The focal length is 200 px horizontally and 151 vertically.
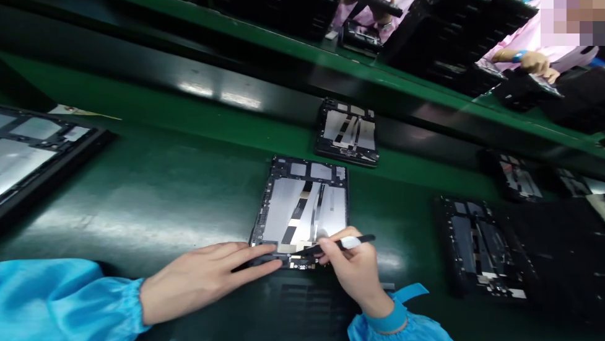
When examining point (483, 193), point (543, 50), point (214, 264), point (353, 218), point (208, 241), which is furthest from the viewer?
point (543, 50)

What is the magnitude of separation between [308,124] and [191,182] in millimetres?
308

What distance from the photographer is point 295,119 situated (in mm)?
491

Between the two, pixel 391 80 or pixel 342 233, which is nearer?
pixel 342 233

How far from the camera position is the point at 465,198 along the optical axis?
18.01 inches

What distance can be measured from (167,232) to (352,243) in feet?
0.849

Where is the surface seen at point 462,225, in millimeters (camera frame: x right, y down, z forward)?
(343, 154, 396)

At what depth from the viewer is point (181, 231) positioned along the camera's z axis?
0.288m

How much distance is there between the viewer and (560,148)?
998 mm

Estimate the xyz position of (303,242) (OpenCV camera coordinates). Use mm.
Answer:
(2, 144, 292)

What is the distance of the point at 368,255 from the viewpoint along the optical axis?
0.236m

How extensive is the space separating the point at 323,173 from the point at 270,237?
0.581 ft

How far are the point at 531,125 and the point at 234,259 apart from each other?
1524 millimetres

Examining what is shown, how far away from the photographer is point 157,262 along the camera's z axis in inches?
10.24

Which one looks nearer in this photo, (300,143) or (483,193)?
(300,143)

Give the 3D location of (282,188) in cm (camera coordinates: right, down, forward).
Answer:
(-3.4, 4.1, 34.0)

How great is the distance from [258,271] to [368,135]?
44.3cm

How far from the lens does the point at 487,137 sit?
0.994 m

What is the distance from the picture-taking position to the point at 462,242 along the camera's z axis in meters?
0.370

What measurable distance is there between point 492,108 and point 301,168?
1158mm

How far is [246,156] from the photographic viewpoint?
15.70 inches

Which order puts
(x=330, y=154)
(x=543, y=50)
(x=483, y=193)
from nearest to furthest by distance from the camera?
(x=330, y=154)
(x=483, y=193)
(x=543, y=50)

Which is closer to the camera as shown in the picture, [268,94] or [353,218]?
[353,218]
